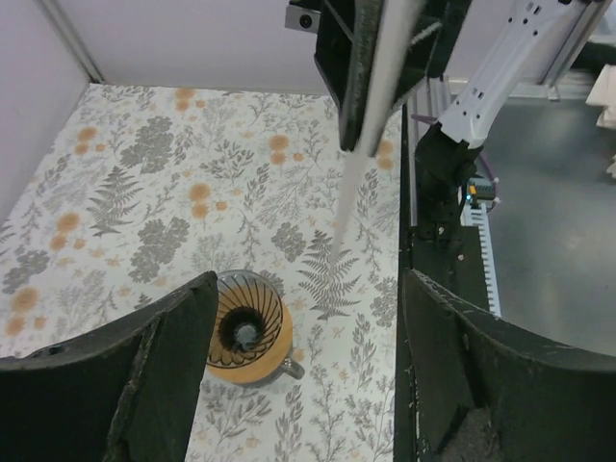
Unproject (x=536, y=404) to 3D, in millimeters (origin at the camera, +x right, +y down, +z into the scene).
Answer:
(36, 28, 61)

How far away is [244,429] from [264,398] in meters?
0.045

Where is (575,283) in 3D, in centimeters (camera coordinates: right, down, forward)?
(40.3, 7.9, 57.5)

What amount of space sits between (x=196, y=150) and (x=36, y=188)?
312mm

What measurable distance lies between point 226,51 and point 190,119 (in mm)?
172

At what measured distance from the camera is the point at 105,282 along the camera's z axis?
612 millimetres

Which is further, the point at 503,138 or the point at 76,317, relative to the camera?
the point at 503,138

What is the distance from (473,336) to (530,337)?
0.043 feet

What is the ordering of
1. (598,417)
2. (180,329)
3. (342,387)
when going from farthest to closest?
(342,387) → (180,329) → (598,417)

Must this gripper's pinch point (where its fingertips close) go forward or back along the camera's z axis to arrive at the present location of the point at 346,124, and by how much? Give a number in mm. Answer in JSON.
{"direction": "back", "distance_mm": 29}

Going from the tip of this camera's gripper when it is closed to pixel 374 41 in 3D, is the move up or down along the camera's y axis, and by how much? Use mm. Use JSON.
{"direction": "up", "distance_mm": 79}

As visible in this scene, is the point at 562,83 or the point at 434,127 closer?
the point at 434,127

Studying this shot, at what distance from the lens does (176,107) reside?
80.7 cm

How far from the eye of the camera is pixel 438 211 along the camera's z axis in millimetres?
634

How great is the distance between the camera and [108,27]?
0.787 metres

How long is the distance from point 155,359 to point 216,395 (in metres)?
0.484

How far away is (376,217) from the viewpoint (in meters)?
0.652

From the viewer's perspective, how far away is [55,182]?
71.9 centimetres

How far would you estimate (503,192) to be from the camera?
66.1cm

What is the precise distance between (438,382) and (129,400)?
8.1cm

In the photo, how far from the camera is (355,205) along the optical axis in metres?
0.665

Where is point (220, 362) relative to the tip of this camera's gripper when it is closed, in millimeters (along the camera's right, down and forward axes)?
(-96, 118, 248)

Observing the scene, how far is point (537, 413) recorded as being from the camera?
2.39 inches

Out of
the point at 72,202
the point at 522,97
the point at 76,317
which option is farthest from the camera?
the point at 522,97

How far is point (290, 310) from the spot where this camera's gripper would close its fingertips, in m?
0.440

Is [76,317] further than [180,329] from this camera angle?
Yes

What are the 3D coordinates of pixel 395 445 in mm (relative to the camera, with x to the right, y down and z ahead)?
(105, 276, 485)
